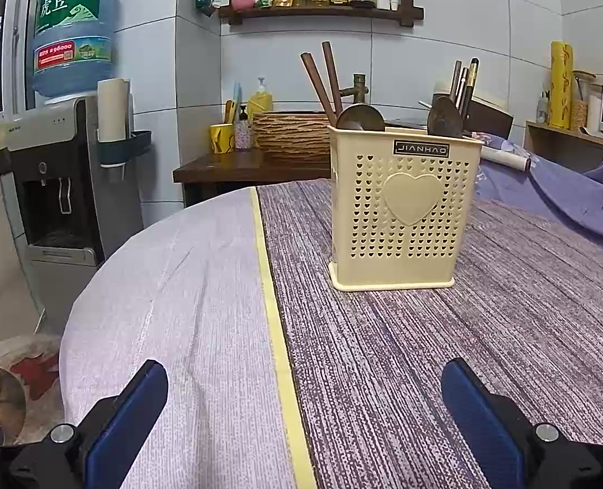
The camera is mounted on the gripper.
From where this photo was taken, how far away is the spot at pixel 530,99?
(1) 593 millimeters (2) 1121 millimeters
2
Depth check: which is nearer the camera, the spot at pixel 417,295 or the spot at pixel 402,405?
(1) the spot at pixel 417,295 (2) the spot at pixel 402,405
2
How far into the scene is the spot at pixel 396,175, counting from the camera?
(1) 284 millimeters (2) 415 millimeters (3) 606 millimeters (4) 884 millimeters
1
